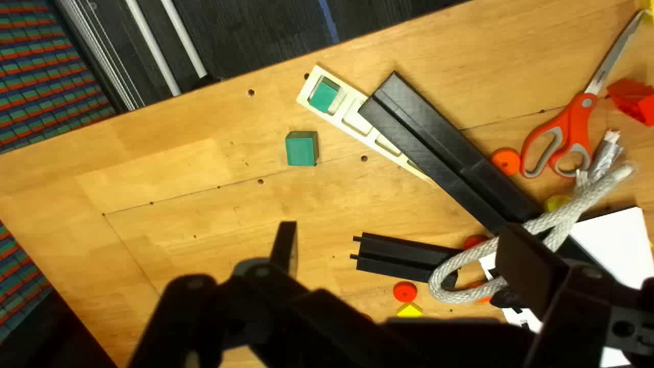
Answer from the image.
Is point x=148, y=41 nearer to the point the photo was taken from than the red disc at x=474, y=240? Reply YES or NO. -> NO
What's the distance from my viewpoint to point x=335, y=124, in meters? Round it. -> Approximately 0.49 meters.
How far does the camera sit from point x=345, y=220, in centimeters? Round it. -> Around 57 centimeters.
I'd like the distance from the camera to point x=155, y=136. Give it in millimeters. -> Close to 559 millimeters.
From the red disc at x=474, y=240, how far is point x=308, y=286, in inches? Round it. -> It's about 11 inches.
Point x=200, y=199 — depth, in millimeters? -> I'd say 601 millimeters.
